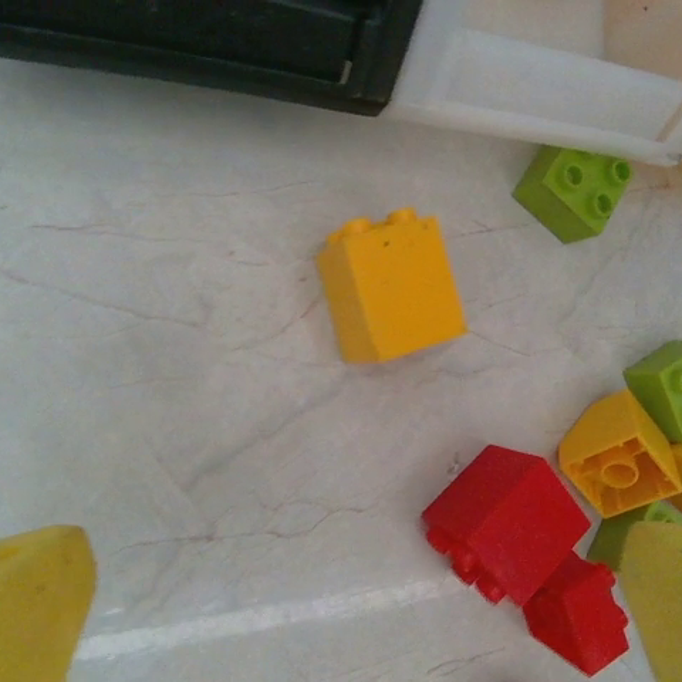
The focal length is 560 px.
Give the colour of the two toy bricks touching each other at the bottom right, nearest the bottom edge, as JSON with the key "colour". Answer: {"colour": "red"}
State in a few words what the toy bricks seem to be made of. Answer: Hard, glossy plastic
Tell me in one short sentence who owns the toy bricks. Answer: I can't tell from the photo who owns the toy bricks.
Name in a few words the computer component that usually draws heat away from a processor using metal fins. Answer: A heat sink
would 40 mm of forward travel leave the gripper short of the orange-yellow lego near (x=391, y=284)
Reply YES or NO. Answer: YES.
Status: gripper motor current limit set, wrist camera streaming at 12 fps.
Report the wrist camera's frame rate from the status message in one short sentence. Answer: The wrist camera is streaming at 12 fps.
